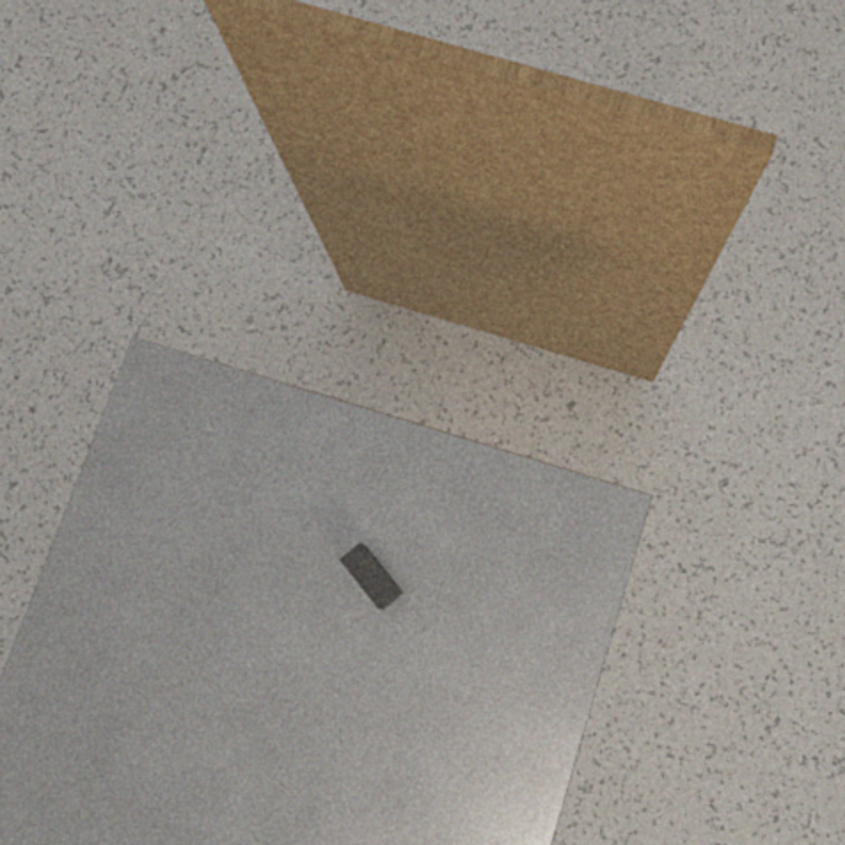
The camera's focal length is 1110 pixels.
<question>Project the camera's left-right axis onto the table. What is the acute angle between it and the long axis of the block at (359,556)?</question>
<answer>51 deg</answer>
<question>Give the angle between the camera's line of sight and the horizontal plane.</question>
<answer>78 deg</answer>
